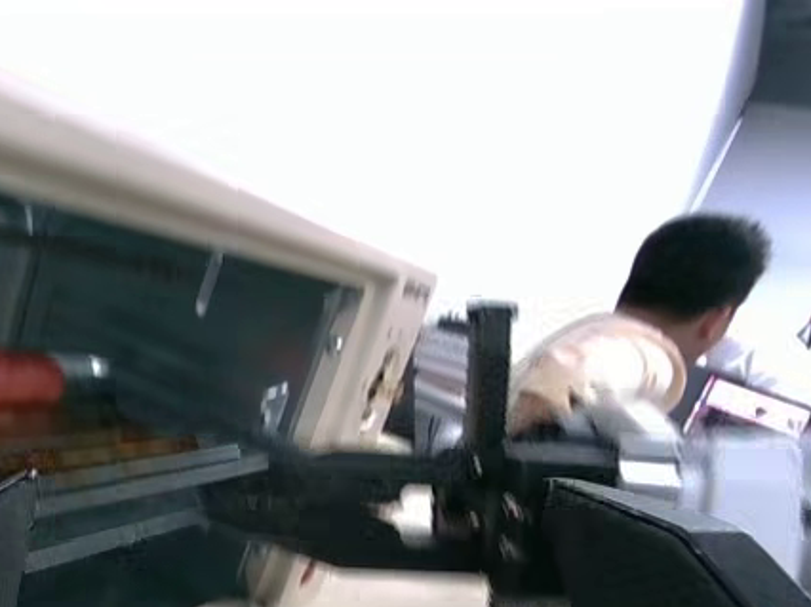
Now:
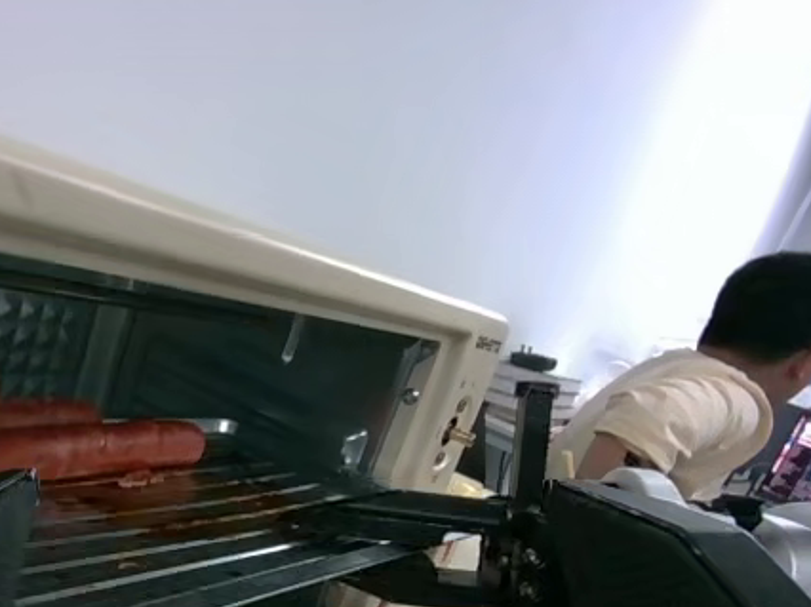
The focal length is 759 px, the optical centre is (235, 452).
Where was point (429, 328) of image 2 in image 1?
[350, 269]
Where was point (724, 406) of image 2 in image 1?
[640, 364]
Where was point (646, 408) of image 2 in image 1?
[567, 367]
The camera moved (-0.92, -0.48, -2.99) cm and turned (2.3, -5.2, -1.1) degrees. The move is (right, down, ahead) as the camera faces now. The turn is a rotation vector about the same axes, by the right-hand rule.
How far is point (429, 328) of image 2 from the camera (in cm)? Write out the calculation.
Same point in image 1: (350, 269)
Lens distortion: small
With the camera's turn undone = (350, 269) rotated by (-2.3, 5.2, 1.1) degrees = (424, 301)
Shift in y = 301 - 328 = -27 px
Pixels from centre = 301 - 452 = -151 px
Depth = (focal length * move down - pixels from centre * move ahead) / shift = (759 * (-0.48) - (-151) * (-2.99)) / (-27) = (-364.32 - 451.49) / (-27) = -815.81 / (-27) = 30.2 cm
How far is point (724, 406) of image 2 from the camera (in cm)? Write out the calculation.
Same point in image 1: (640, 364)
Lens distortion: small
With the camera's turn undone = (640, 364) rotated by (-2.3, 5.2, 1.1) degrees = (733, 400)
Shift in x = 733 - 724 = 9 px, too small to triangulate
Depth ≈ 106.2 cm
